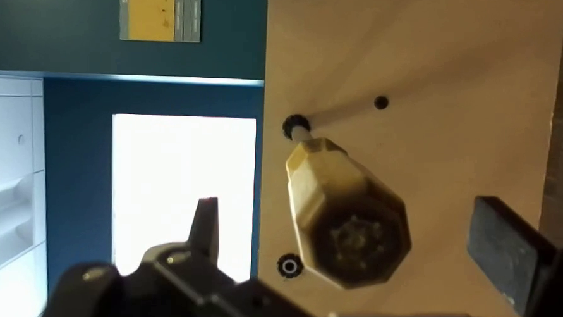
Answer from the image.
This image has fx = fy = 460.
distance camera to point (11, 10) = 218.7 centimeters
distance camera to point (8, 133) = 361.5 centimeters
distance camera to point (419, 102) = 48.3 centimeters
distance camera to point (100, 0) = 217.3 centimeters
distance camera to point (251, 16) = 216.7 centimeters
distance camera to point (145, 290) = 11.0 centimeters
